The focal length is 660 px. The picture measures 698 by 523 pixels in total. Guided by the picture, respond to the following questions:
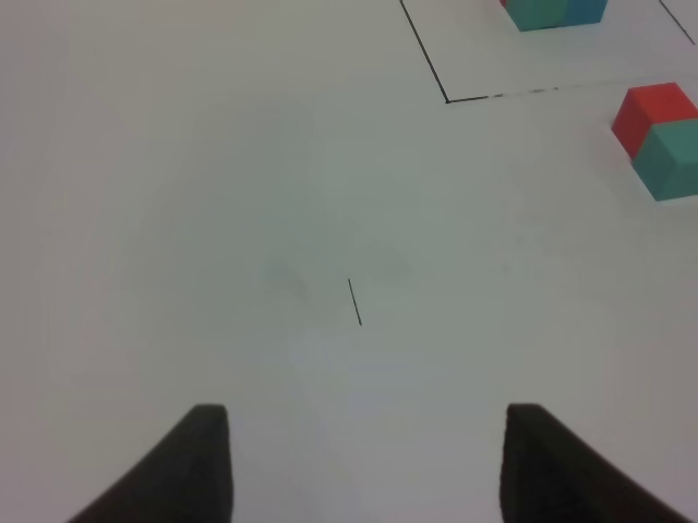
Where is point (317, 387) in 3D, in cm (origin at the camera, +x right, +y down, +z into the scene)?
(-1.7, 7.5, 38.4)

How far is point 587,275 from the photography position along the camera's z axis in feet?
1.42

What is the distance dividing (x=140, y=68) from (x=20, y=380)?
11.25 inches

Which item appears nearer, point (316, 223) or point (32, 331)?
point (32, 331)

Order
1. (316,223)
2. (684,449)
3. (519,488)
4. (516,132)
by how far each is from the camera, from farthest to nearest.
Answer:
(516,132)
(316,223)
(684,449)
(519,488)

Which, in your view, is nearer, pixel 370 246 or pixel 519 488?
pixel 519 488

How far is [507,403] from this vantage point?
37.8 cm

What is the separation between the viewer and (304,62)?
1.844ft

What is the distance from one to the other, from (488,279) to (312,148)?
168mm

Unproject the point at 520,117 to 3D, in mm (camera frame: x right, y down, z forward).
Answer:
(136, -111, 523)

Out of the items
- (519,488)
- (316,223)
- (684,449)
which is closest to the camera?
(519,488)

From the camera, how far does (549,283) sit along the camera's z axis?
0.43 meters

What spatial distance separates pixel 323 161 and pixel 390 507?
253 mm

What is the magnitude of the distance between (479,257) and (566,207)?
7.9cm

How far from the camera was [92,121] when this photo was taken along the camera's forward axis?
20.33 inches

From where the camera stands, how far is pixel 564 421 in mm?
373

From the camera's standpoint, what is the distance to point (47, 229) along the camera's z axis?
0.45m

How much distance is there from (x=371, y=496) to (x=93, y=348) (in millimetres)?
185

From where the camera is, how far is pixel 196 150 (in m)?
0.50

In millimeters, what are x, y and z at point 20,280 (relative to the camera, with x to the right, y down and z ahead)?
(-209, 14, 427)

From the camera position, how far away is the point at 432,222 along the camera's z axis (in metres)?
0.46

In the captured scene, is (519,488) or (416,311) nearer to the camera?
(519,488)

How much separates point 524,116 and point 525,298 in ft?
0.57
